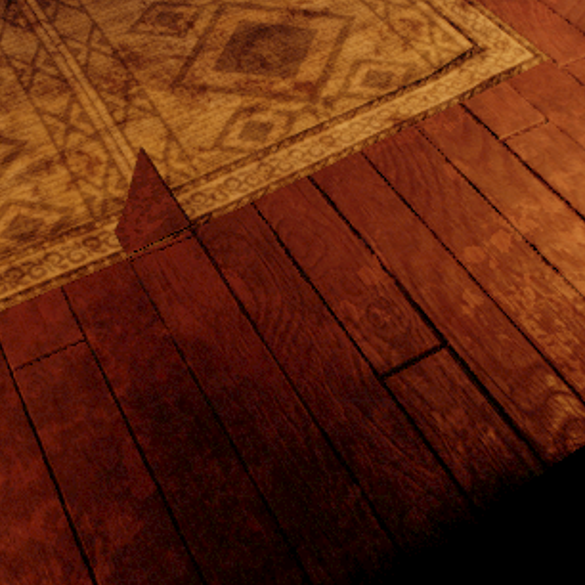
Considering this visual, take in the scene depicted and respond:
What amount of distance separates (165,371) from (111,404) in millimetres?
190

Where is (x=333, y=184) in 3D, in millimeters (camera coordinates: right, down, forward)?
(138, -400, 2305)

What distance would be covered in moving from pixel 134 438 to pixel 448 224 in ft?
4.29

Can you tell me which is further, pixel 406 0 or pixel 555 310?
pixel 406 0

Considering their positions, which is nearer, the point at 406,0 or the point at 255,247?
the point at 255,247

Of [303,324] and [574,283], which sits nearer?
[303,324]

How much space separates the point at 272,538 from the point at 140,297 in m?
0.85

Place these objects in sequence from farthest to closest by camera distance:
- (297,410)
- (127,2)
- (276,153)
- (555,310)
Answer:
(127,2) → (276,153) → (555,310) → (297,410)

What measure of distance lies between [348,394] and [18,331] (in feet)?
3.50

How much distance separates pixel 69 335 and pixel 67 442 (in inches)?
13.8

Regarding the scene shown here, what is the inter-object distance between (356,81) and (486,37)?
0.64m

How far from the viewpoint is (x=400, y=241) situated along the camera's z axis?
7.23ft

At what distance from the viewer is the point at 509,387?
197cm

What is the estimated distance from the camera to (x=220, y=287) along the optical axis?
204cm

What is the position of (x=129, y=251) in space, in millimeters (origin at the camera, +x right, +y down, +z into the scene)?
(-568, -141, 2042)

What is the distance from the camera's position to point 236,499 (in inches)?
67.2

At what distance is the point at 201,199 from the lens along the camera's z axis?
2.18 m

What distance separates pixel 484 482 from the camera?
5.97 feet

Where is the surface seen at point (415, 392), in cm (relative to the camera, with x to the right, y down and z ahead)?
(36, 30, 193)

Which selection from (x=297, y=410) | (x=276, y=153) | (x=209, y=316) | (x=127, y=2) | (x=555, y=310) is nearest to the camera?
(x=297, y=410)

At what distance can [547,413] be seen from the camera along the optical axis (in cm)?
195

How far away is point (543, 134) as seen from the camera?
2526 mm

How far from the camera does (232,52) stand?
2580mm
